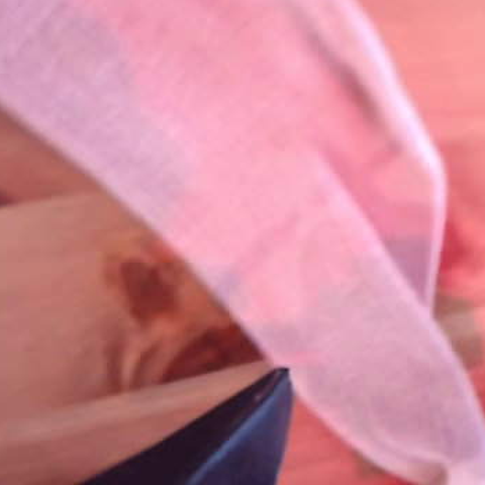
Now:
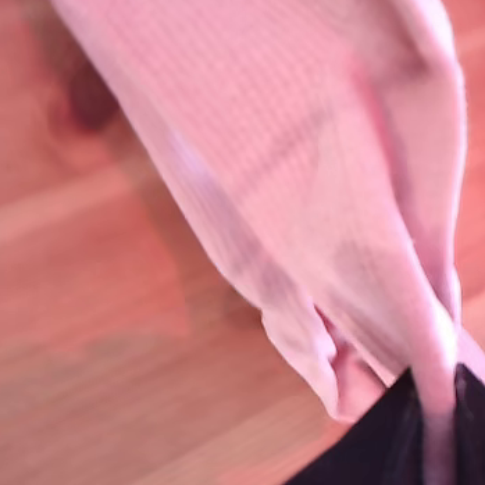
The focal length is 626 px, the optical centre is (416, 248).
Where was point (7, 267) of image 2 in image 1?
out of view
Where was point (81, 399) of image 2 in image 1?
out of view
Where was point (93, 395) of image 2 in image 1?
out of view
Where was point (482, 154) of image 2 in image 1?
out of view
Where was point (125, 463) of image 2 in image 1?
out of view
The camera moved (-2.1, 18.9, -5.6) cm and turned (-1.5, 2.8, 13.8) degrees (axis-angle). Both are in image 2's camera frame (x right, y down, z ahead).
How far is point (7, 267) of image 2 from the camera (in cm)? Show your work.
In image 1: out of view, so can't triangulate
Depth by eye ≈ 18.4 cm
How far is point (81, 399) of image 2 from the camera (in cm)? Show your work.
In image 1: out of view, so can't triangulate
Depth by eye ≈ 19.4 cm
